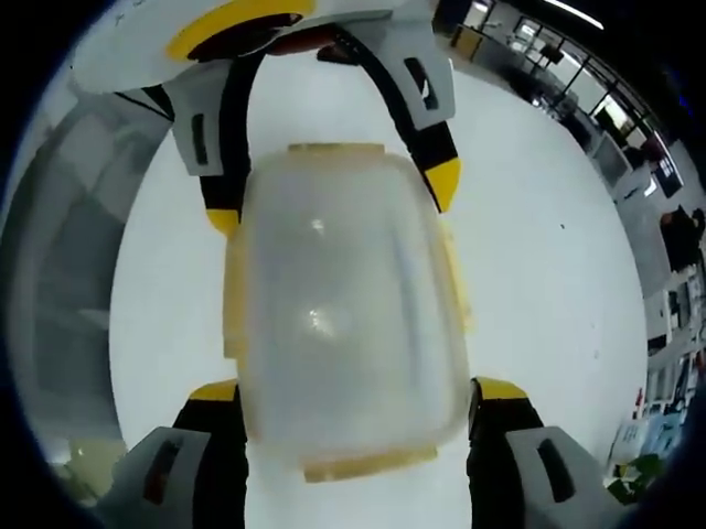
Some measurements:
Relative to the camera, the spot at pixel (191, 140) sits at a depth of 76 millimeters.
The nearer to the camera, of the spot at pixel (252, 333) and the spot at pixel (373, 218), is the spot at pixel (252, 333).
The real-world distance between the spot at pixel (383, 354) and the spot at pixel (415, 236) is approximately 85 millimeters.
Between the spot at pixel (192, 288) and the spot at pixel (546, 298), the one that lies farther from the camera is the spot at pixel (546, 298).
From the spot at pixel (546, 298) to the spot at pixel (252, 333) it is 297 millimeters.
